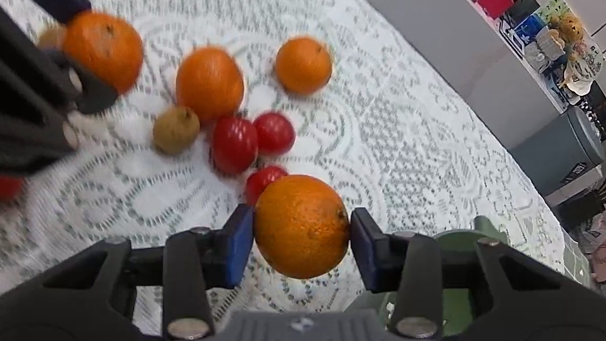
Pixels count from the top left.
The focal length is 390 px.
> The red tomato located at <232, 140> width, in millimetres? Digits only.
27
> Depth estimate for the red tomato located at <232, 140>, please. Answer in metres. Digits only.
0.224
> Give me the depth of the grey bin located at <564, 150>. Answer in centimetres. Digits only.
118.2
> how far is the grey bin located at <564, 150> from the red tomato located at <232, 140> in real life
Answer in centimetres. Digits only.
138.0
